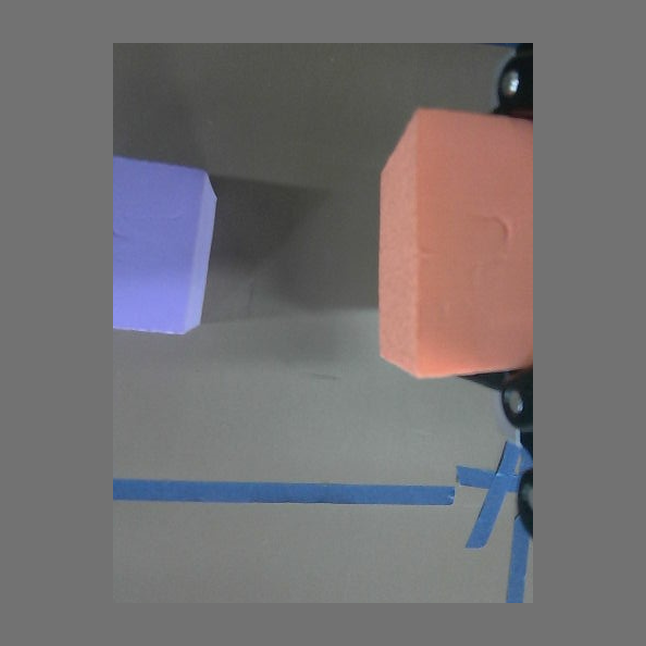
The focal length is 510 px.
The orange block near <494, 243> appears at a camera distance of 10.5 cm.
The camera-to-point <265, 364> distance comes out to 25.2 cm.
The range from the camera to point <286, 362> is 25.3 cm.
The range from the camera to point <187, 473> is 25.1 cm.
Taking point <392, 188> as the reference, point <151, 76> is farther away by 8.9 cm.
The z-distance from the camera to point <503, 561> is 27.6 cm.
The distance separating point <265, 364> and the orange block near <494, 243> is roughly 16.4 cm.
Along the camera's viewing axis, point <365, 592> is 26.7 cm out.
